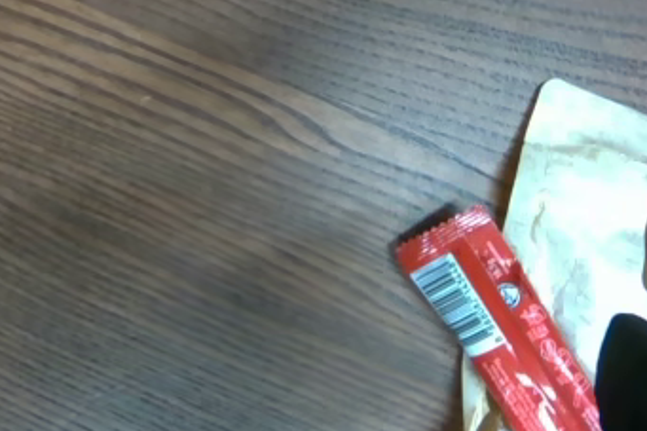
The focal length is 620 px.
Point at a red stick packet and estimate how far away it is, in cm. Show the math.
Location: (458, 261)
Endpoints: (479, 371), (552, 327)
Size in pixels = √((552 - 479)² + (371 - 327)²) = 85 px
Physical size ≈ 2.8 cm
Depth = focal length · physical size / size in pixels = 620 · 2.8 / 85 = 20.4 cm
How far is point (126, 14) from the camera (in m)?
0.228
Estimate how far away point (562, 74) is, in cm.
22.2
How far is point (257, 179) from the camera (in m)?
0.223
